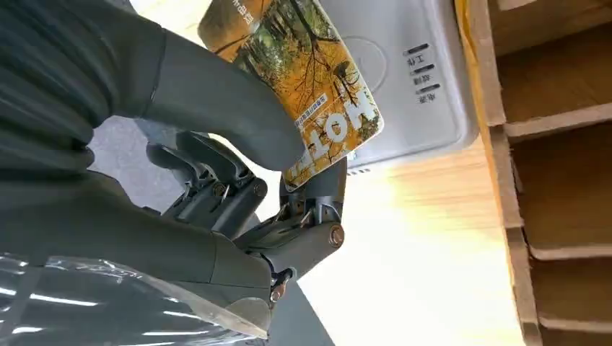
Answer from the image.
(1) Out of the pale sensor seen at (x=434, y=80) and point (x=387, y=241), which is closer in?
A: point (x=387, y=241) B: the pale sensor seen at (x=434, y=80)
Solution: B: the pale sensor seen at (x=434, y=80)
(2) Need to know the nearer one: point (x=418, y=331) or point (x=538, y=81).
A: point (x=418, y=331) B: point (x=538, y=81)
Solution: B: point (x=538, y=81)
(3) distance from the pale sensor seen at (x=434, y=80) to point (x=387, y=241)?
A: 6.6 centimeters B: 12.8 centimeters
Solution: B: 12.8 centimeters
(4) What distance is there between point (x=400, y=306) and point (x=554, y=118)?
A: 46.4 centimeters B: 22.4 centimeters
Solution: B: 22.4 centimeters
